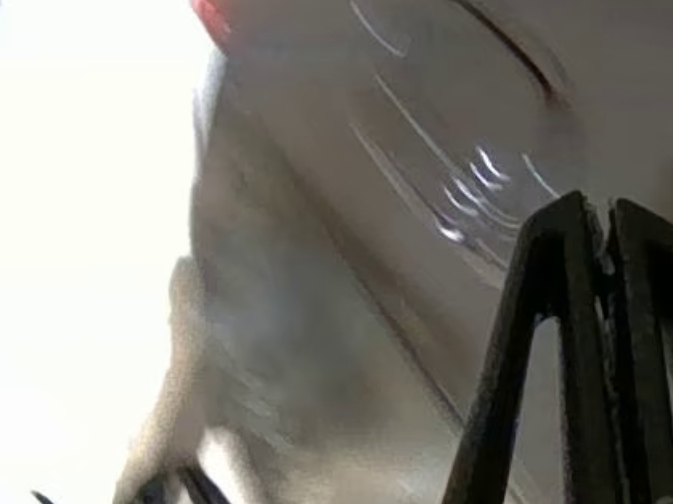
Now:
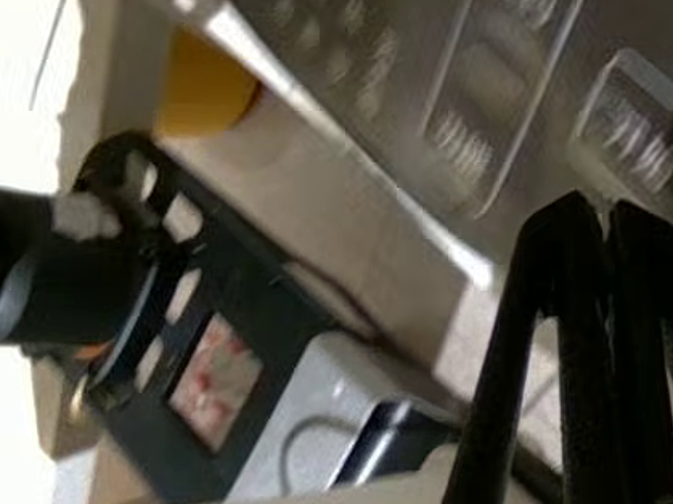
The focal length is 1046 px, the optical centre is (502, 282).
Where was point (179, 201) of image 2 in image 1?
out of view
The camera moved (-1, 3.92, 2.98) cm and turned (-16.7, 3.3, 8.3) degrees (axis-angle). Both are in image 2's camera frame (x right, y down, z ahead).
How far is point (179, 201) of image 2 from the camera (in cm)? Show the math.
Match in image 1: out of view, so can't triangulate
Depth ≈ 54.8 cm
